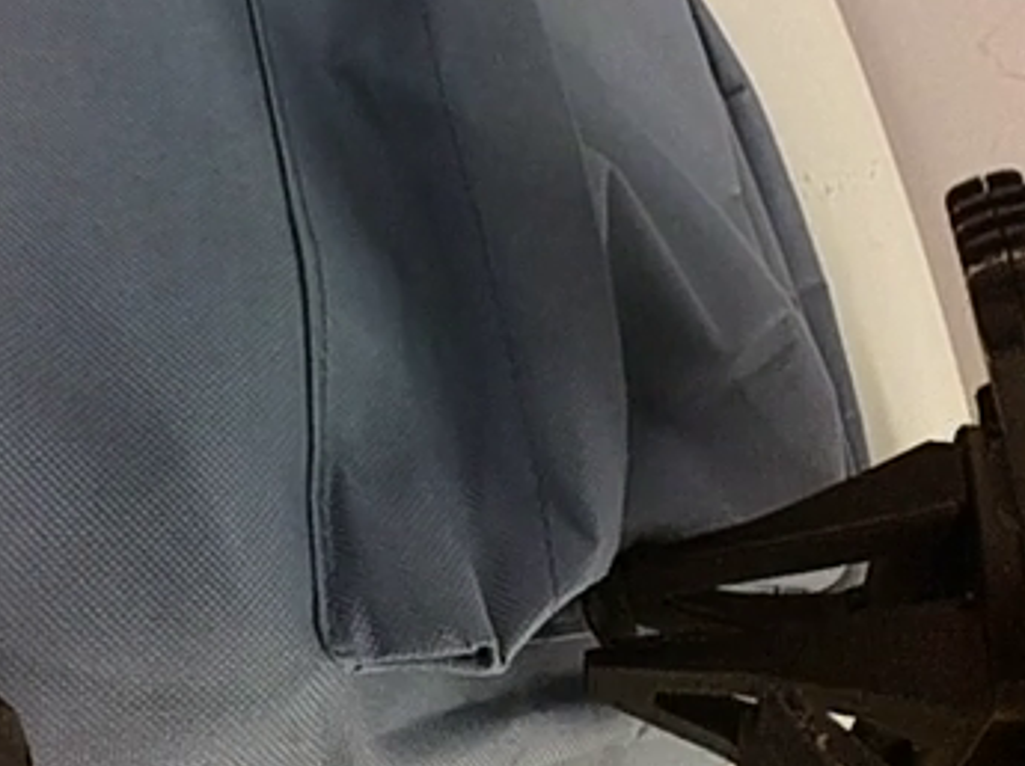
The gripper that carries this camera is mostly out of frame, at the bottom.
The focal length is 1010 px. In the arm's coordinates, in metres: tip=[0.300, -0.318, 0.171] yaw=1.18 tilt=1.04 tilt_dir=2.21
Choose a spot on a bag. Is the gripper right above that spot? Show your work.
Bag: pixel (135, 224)
Spot straight below the gripper: (135, 703)
Error right in the picture: about -0.003 m
Error up in the picture: about 0.078 m
Picture right, in the arm's axes = (cos(yaw), sin(yaw)) = (cos(1.18), sin(1.18)) = (0.381, 0.925)
Picture up, in the arm's axes = (-sin(yaw), cos(yaw)) = (-0.925, 0.381)
Move = error right * picture right + error up * picture up = -0.003 * (0.381, 0.925) + 0.078 * (-0.925, 0.381) = (-0.073, 0.027) m
Target = tip + move = (0.300, -0.318) + (-0.073, 0.027) = (0.227, -0.291) m
Length of the move = sqrt((-0.073)^2 + 0.027^2) = 0.078 m
Lined up (within 0.02 m)? 0.078 >= 0.02, so no
